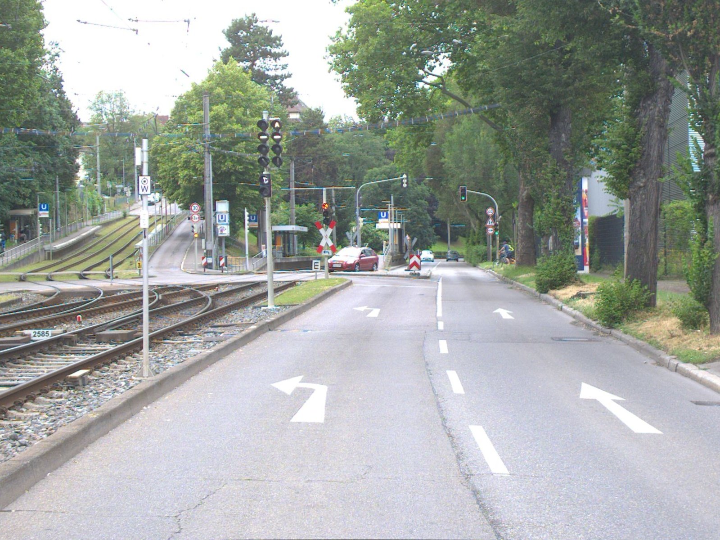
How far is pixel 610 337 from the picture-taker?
28.2 metres

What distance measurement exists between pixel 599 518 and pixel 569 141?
123 feet

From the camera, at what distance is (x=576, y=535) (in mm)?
8547

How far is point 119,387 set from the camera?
1679cm

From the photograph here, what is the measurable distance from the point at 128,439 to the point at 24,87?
66.0 metres

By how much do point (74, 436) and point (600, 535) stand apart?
14.3 feet

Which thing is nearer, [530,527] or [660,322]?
[530,527]

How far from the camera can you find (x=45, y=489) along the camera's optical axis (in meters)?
9.56

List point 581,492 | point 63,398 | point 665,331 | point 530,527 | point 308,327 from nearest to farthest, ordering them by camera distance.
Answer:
1. point 530,527
2. point 581,492
3. point 63,398
4. point 665,331
5. point 308,327

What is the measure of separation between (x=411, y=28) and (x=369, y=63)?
237 centimetres

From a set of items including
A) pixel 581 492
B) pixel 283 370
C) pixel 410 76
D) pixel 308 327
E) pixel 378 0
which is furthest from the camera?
pixel 378 0

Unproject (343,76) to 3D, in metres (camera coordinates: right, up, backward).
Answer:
(-0.76, 8.64, -69.38)

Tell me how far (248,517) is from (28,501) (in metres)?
1.33

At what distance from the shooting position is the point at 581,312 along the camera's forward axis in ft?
119

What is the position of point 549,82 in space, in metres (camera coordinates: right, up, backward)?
(5.57, 5.48, -45.30)

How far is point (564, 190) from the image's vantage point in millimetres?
46260

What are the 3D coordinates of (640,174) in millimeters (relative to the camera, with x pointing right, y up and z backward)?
(5152, 1734, -28374)

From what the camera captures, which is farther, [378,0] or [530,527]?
[378,0]

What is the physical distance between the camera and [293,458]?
11.5m

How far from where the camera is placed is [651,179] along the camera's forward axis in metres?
28.4

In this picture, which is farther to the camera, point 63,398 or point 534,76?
point 534,76

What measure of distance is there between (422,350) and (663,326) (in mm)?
5031

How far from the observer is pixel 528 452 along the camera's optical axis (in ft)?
39.9
